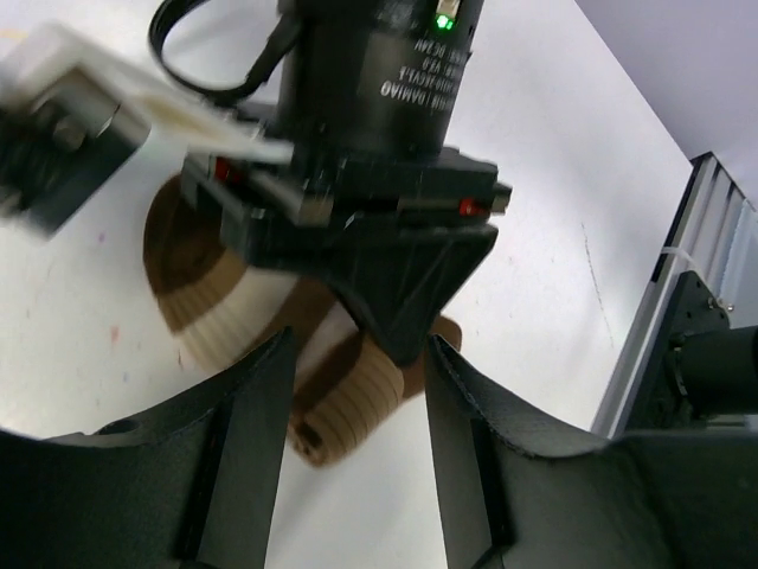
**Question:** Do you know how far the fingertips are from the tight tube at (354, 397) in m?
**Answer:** 0.055m

